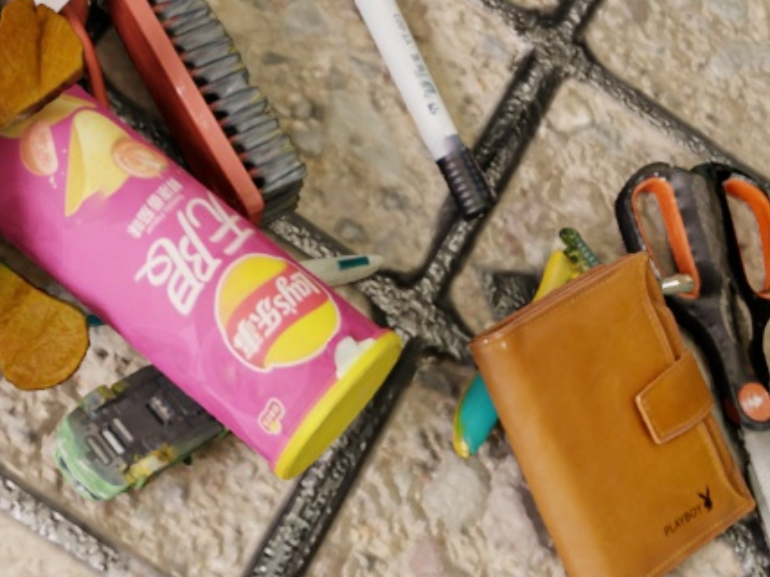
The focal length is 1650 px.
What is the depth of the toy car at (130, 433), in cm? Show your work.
Edge pixels: (61, 471), (191, 398)
Real size ≈ 6.1 cm
Size in the image = √((191 − 61)² + (471 − 398)²) = 149 px
Distance from the camera = focal length × real size / size in the image = 1650 × 6.1 / 149 = 67.6 cm
